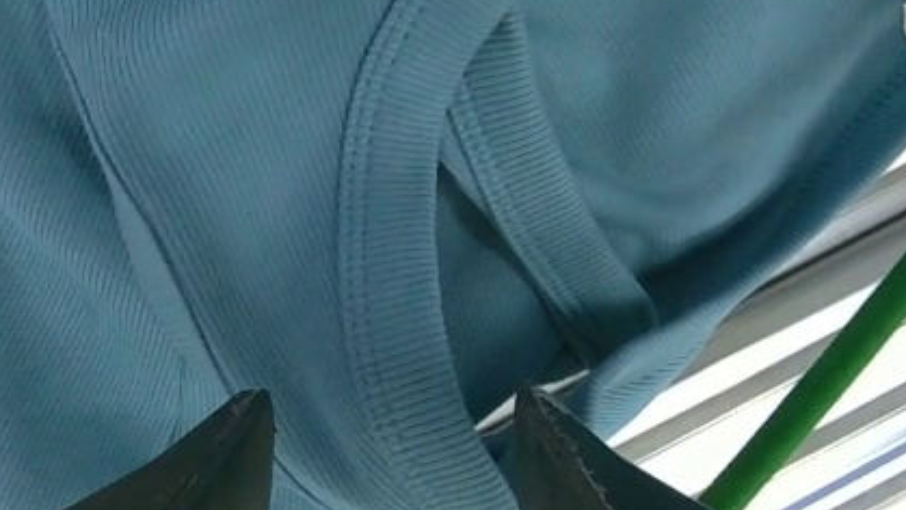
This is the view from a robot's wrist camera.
How far apart are the fingertips and the cloth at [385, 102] in mm?
Around 56 millimeters to the cloth.
